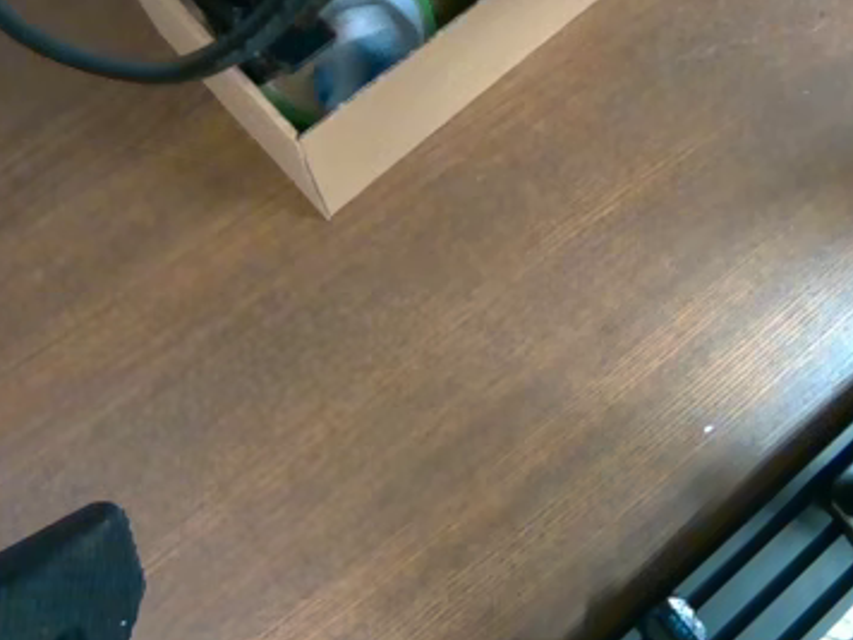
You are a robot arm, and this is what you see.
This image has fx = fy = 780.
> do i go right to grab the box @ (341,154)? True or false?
False.
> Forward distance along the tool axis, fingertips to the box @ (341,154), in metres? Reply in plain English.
Ignoring sideways offset, the box @ (341,154) is ahead of the fingertips along the gripper's pointing direction by 0.236 metres.
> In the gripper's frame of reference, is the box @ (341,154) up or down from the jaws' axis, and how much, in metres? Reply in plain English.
The up/down move of the end effector in its own frame that lines it up with the box @ (341,154) is 0.027 metres down.
